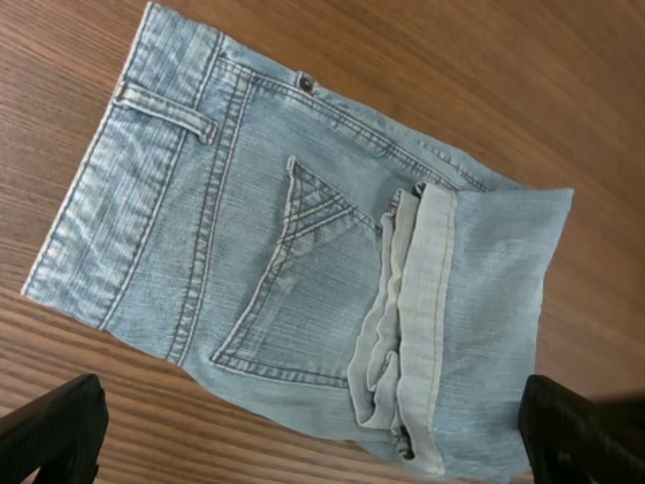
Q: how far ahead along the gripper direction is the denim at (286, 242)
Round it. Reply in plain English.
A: That'd be 7 inches.
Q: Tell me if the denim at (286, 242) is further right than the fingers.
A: no
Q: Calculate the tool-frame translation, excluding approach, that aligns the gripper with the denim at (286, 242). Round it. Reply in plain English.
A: Shift 1 inch to the left and 2 inches down.
